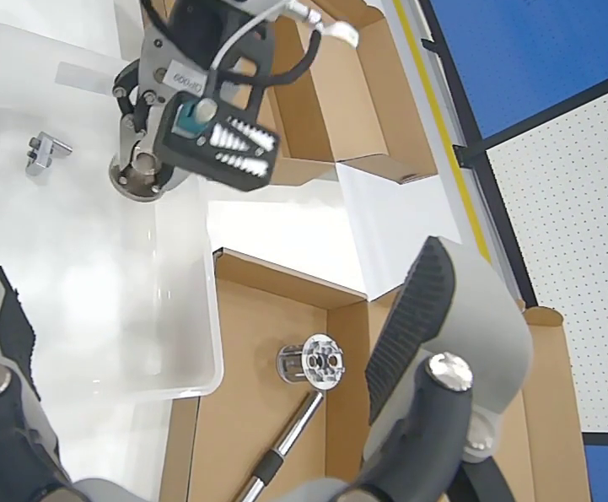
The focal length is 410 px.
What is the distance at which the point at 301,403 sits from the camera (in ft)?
1.588

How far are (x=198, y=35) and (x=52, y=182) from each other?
218 millimetres

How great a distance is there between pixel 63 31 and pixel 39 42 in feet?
0.367

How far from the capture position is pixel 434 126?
2101mm

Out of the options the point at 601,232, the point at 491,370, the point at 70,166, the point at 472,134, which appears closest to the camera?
the point at 491,370

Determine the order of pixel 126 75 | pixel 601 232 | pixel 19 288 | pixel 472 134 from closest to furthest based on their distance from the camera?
pixel 126 75 < pixel 19 288 < pixel 601 232 < pixel 472 134

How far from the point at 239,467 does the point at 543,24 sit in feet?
7.459

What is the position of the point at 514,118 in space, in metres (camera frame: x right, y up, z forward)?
(0.993, 0.611, 2.057)

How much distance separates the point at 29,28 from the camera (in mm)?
368

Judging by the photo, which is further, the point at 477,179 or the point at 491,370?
the point at 477,179

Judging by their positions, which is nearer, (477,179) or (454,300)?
(454,300)

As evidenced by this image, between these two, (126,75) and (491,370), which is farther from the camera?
(126,75)

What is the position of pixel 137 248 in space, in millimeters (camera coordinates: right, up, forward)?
(-169, -4, 397)

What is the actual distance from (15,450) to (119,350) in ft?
1.086

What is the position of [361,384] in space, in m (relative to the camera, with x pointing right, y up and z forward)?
(0.061, -0.153, 0.481)

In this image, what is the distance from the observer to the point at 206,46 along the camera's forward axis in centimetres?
24.9

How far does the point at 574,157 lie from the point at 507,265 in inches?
22.10

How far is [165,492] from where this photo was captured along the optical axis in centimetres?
34.7

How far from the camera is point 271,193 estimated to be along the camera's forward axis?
53.7cm

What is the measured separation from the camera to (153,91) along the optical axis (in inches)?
10.76

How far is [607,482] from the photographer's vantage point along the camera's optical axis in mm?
1873

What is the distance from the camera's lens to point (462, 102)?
2.210 metres

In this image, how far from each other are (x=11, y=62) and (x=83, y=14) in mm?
134
